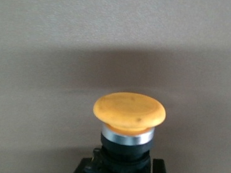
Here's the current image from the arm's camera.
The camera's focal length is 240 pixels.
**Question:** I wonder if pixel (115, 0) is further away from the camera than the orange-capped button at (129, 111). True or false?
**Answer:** True

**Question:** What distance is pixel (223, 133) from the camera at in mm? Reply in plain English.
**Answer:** The z-distance from the camera to pixel (223, 133) is 175 mm.

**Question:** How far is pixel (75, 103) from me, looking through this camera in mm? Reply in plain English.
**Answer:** The z-distance from the camera to pixel (75, 103) is 176 mm.

